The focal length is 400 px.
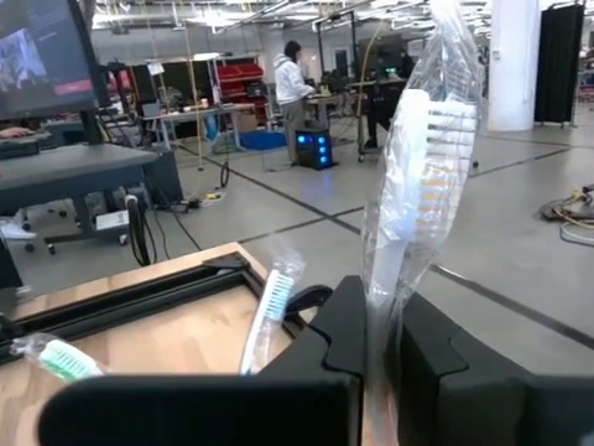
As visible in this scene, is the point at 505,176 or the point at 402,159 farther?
the point at 505,176

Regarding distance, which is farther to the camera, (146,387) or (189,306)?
(189,306)

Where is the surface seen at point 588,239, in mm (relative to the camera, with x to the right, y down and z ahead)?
(1872, 108, 2398)

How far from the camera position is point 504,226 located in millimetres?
2779

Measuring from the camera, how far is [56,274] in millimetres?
2844

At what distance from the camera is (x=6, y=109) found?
3.431ft

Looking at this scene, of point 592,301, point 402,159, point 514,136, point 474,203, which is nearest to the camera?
point 402,159

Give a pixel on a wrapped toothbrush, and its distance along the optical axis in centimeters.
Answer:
(415, 186), 7.6 centimeters

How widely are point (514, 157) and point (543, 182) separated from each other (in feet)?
3.374

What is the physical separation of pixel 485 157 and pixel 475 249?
8.419 feet

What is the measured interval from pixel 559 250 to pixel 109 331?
2.600 meters

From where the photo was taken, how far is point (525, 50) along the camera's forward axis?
493.1 centimetres

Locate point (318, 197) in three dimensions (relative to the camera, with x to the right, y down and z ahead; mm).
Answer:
(218, -246, 3895)

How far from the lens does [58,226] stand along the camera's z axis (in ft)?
12.013

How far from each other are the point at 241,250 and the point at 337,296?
0.658 meters

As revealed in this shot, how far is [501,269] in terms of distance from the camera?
7.321ft

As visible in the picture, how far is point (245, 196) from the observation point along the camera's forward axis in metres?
4.248

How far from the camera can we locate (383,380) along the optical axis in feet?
0.272
